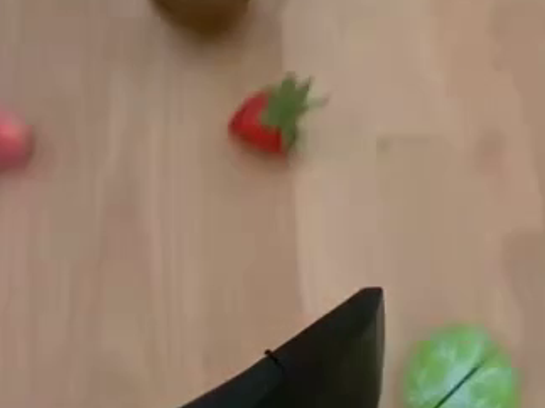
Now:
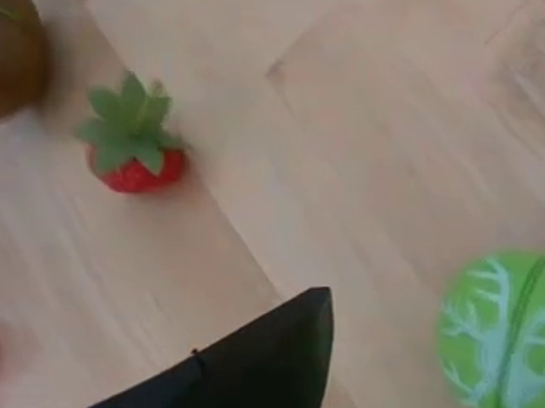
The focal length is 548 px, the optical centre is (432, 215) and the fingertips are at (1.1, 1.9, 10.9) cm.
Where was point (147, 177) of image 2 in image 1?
[274, 143]
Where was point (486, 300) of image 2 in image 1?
[467, 346]
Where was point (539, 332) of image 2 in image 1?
[485, 378]
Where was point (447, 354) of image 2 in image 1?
[423, 364]
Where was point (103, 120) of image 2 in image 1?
[278, 95]
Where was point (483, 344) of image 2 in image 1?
[452, 369]
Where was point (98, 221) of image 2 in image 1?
[189, 138]
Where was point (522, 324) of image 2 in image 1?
[478, 369]
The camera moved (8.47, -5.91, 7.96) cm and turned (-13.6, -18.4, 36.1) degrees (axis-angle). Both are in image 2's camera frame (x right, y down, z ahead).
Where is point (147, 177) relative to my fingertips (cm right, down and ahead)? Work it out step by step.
Same point in image 1: (274, 143)
Lens distortion: small
With the camera's turn undone = (274, 143) rotated by (13.6, 18.4, -36.1) degrees = (389, 74)
Shift in x = 389 - 147 = 242 px
Pixels from centre = 389 - 432 = -43 px
Depth = (focal length × move right - pixels from centre × move ahead) / shift = (548 × 8.47 - (-43) × 7.96) / 242 = (4641.56 - (-342.28)) / 242 = 4983.84 / 242 = 20.6 cm
Right of the camera = (x - centre x) × depth / focal length = (147 - 432) × 20.6 / 548 = -10.7 cm
Down from the camera = (y - centre y) × depth / focal length = (177 - 215) × 20.6 / 548 = -1.4 cm
From the fingertips = (right, down, depth) - fingertips = (-10.7, -1.4, 20.6) - (1.1, 1.9, 10.9) = (-11.8, -3.3, 9.7) cm
Is that point where the fingertips would close? no
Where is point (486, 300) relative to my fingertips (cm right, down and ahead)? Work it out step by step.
Same point in image 1: (467, 346)
Lens distortion: small
With the camera's turn undone = (467, 346) rotated by (13.6, 18.4, -36.1) degrees = (677, 121)
Shift in x = 677 - 486 = 191 px
Pixels from centre = 677 - 432 = 245 px
Depth = (focal length × move right - pixels from centre × move ahead) / shift = (548 × 8.47 - 245 × 7.96) / 191 = (4641.56 - 1950.2) / 191 = 2691.36 / 191 = 14.1 cm
Right of the camera = (x - centre x) × depth / focal length = (486 - 432) × 14.1 / 548 = 1.4 cm
Down from the camera = (y - centre y) × depth / focal length = (300 - 215) × 14.1 / 548 = 2.2 cm
From the fingertips = (right, down, depth) - fingertips = (1.4, 2.2, 14.1) - (1.1, 1.9, 10.9) = (0.3, 0.3, 3.2) cm
Is that point where the fingertips would close? no
